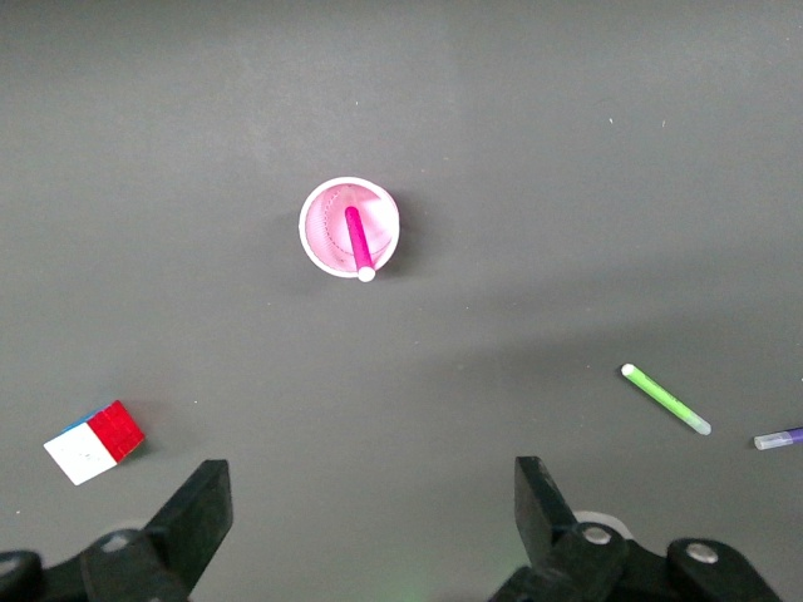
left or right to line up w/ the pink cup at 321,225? Left!
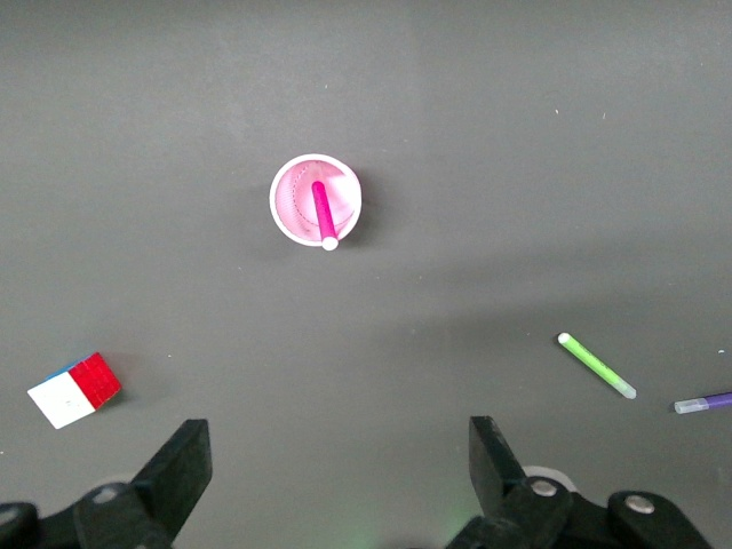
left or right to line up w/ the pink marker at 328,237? Left!
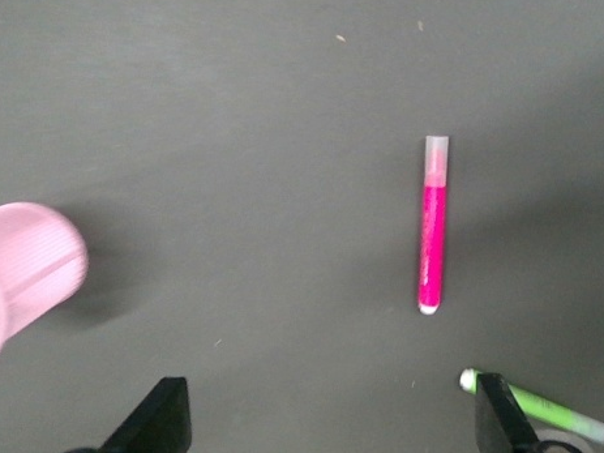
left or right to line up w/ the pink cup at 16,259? Left!
